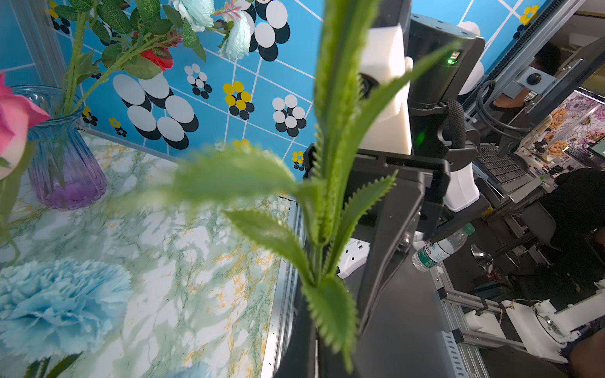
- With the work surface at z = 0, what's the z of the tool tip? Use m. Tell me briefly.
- I'd estimate 0.434 metres.
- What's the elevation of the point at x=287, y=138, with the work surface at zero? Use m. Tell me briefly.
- It's 0.181 metres up.
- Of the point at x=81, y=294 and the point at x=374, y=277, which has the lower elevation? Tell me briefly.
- The point at x=81, y=294 is lower.
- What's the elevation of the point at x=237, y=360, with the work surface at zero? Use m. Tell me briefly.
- It's 0.000 metres up.
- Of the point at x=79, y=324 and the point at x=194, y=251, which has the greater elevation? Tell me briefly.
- The point at x=79, y=324 is higher.
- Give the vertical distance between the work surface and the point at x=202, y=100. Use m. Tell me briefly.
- It's 0.188 metres up.
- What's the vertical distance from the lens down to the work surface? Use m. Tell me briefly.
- The camera is at 0.527 metres.
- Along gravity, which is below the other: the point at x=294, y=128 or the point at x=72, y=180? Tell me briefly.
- It's the point at x=72, y=180.
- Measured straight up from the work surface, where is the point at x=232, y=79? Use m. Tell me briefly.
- Its height is 0.278 metres.
